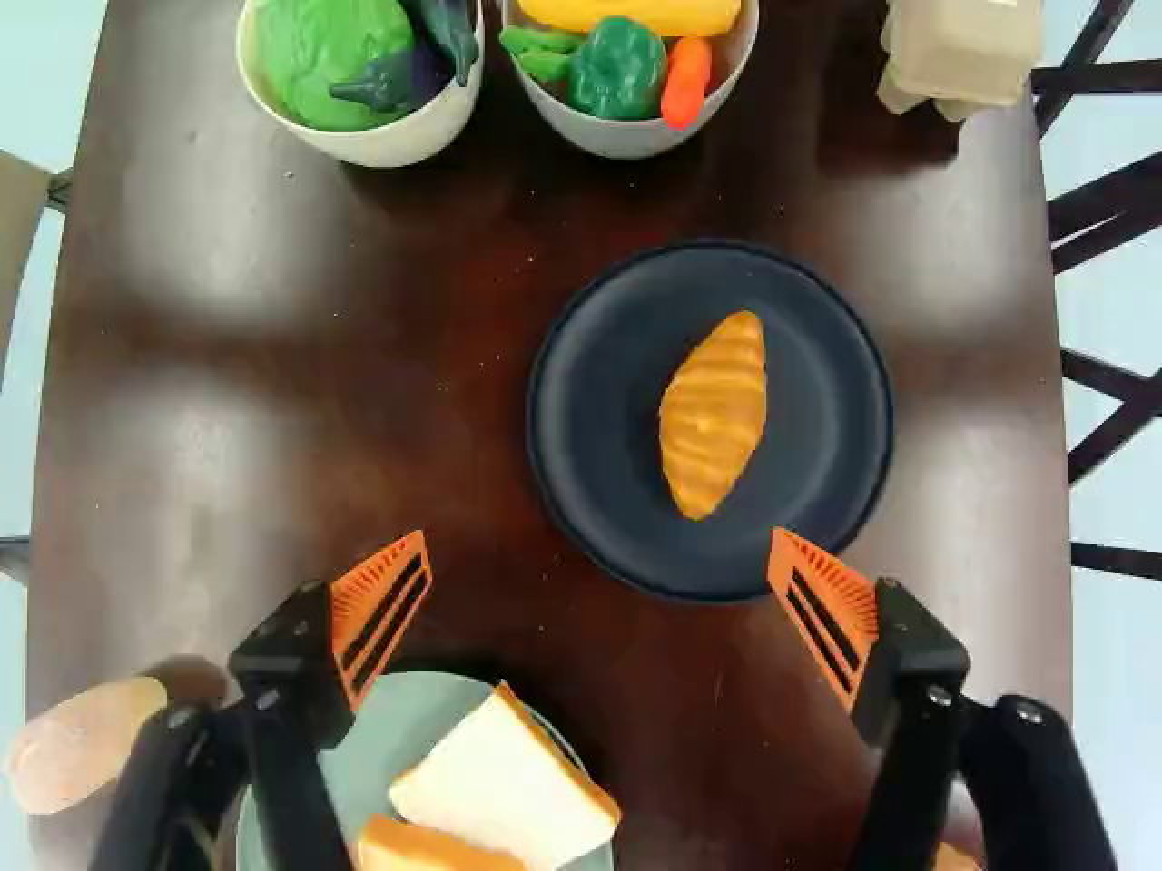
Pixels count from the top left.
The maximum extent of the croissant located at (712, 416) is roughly 5 inches.
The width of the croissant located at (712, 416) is 3 inches.
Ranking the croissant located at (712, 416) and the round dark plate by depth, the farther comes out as the round dark plate.
